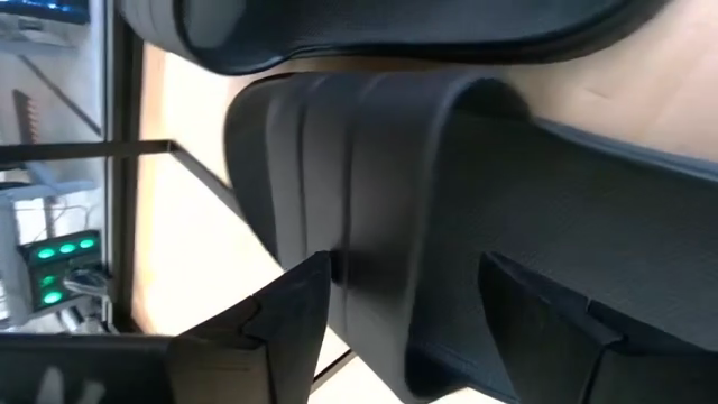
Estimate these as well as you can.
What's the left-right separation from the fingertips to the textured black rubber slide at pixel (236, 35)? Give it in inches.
2.5 inches to the left
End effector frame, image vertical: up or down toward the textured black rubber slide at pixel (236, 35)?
up
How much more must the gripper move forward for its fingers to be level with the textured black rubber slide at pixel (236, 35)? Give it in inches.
around 2.8 inches
